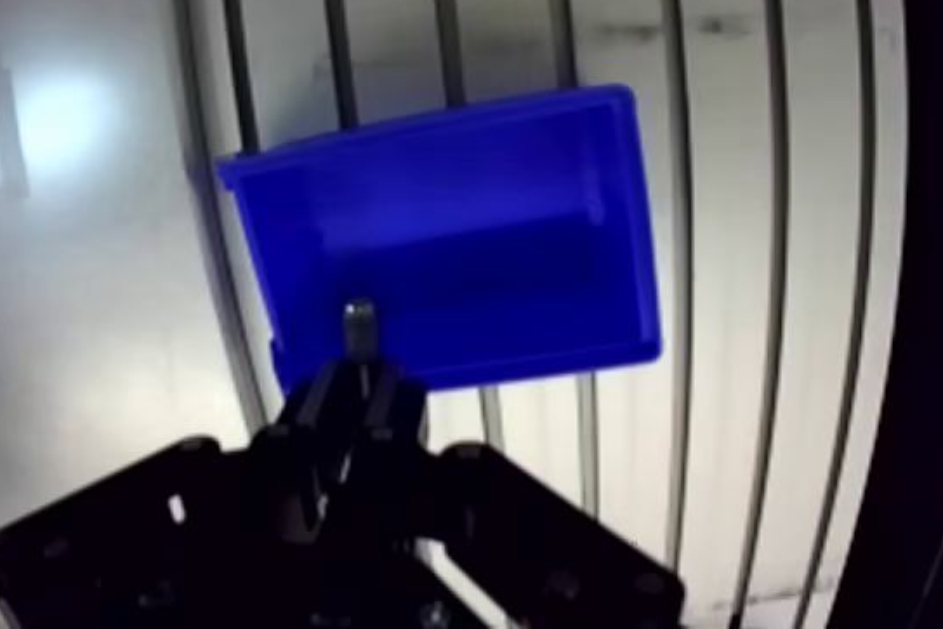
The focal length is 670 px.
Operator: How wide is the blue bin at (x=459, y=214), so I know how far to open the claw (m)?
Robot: 0.104 m.
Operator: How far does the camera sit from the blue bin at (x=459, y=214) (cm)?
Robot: 30.1 cm.
